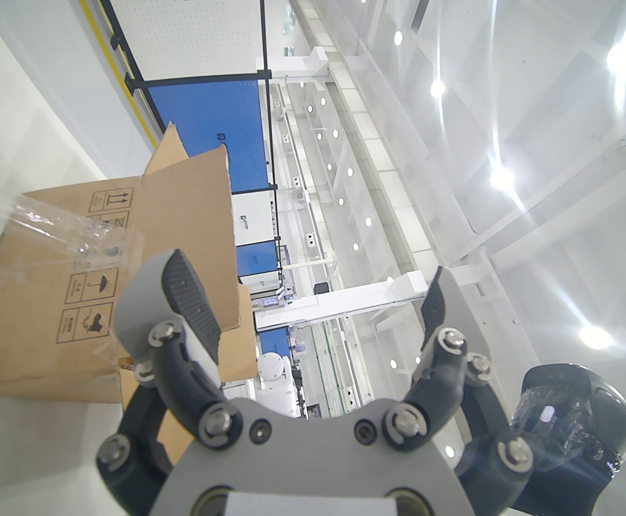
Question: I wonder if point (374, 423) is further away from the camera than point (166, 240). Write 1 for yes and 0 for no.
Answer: 0

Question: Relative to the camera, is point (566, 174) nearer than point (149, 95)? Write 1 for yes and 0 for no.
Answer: 0

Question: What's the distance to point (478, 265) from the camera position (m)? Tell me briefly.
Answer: The camera depth at point (478, 265) is 4.81 metres.

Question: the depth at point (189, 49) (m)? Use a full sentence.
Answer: The estimated depth of point (189, 49) from the camera is 1.80 metres.

